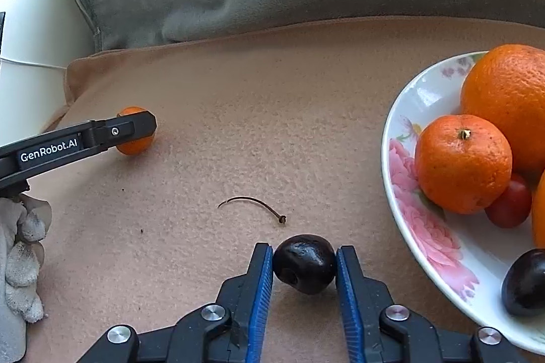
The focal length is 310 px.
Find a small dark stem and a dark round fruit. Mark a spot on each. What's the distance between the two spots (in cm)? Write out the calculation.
Small dark stem: pixel (282, 219), depth ≈ 15.5 cm
Dark round fruit: pixel (304, 265), depth ≈ 11.3 cm
Gap in the image plane ≈ 1.6 cm
Depth gap = 15.5 - 11.3 = 4.2 cm
Straight-line distance = √(gap in the image plane² + depth gap²) = √(1.6² + 4.2²) = 4.5 cm
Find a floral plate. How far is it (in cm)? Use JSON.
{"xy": [467, 256], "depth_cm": 10.4}
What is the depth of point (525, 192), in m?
0.107
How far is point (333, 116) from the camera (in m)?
0.195
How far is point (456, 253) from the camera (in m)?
0.104
